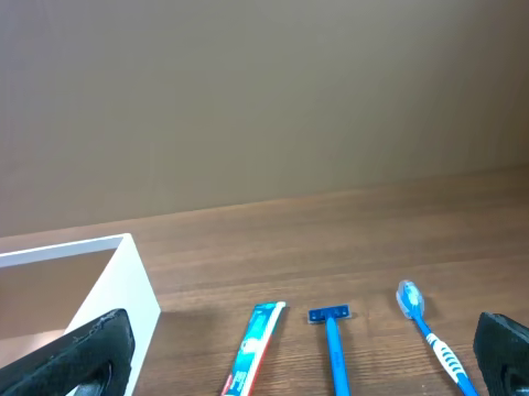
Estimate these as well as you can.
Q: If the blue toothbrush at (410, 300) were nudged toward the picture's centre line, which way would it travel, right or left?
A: left
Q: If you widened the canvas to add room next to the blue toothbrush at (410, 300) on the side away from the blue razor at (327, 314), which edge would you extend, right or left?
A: right
